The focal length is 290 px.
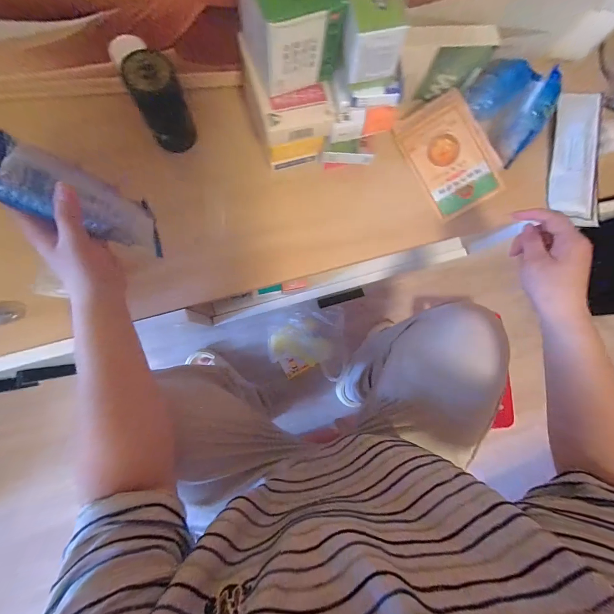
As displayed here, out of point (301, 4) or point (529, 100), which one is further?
point (529, 100)

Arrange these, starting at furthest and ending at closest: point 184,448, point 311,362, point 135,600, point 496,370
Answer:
1. point 311,362
2. point 496,370
3. point 184,448
4. point 135,600

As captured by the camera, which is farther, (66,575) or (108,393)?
(108,393)

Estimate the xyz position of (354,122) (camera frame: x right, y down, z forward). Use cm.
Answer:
(6.3, -24.5, 38.7)

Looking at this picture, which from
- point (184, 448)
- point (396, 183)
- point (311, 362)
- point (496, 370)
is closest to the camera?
point (184, 448)

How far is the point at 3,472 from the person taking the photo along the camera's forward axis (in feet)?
2.687

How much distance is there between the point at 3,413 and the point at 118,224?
897 millimetres

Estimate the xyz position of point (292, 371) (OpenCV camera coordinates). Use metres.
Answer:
(-0.041, 0.188, 0.843)

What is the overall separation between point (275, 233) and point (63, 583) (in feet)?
1.475

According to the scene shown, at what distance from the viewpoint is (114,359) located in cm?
32.4

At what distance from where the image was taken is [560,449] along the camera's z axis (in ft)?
1.158

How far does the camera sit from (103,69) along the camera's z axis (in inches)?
15.08

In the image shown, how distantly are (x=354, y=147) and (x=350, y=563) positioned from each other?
47.5 cm

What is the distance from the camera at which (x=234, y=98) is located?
43.7 centimetres

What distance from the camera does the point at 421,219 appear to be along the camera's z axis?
476 mm

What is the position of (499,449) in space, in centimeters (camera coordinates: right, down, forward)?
(54.2, 40.1, 82.0)

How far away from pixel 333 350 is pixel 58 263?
2.153ft

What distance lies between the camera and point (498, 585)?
217mm

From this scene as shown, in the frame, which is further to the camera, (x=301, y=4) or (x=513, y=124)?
(x=513, y=124)

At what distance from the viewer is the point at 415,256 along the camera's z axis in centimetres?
62.5

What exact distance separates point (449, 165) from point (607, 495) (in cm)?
45.1

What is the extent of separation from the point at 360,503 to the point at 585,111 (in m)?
0.700

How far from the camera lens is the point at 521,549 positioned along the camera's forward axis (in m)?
0.230
